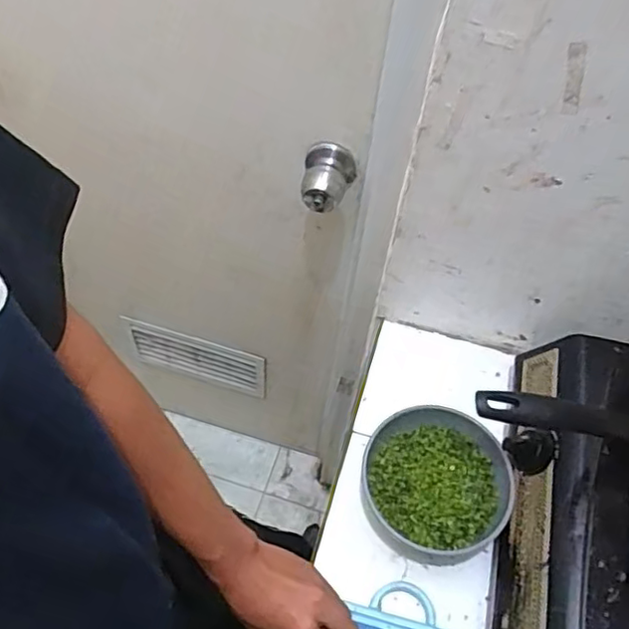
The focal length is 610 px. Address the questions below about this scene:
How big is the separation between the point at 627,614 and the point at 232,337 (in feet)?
2.642

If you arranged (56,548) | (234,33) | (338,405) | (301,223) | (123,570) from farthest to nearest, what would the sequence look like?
(338,405) → (301,223) → (234,33) → (123,570) → (56,548)

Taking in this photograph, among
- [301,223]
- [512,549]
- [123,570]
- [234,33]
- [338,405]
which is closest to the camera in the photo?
[123,570]

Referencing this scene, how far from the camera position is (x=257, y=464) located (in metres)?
1.532

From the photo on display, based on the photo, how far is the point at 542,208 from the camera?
0.613 metres

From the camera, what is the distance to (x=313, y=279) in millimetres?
951

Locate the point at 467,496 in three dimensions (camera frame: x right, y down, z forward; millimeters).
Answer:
(163, 194, 652)

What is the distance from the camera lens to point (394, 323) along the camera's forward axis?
2.758 ft

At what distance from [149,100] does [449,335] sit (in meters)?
0.498

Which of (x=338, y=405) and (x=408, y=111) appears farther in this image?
(x=338, y=405)

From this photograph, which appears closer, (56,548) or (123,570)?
(56,548)

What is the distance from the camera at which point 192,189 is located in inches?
34.24

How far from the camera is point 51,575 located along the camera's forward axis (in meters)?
0.330

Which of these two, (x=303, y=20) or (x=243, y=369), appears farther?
(x=243, y=369)

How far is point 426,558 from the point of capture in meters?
0.669

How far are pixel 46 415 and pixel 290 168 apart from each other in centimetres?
52.9

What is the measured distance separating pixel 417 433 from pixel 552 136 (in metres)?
0.345

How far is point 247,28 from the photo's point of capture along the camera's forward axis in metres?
0.676

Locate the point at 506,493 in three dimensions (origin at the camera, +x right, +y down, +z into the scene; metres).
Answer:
(0.212, 0.197, 0.675)

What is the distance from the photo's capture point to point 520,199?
612 millimetres

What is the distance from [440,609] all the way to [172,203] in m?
0.644

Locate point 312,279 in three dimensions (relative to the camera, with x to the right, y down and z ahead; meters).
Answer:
(-0.004, -0.055, 0.952)

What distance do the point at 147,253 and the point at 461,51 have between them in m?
0.676
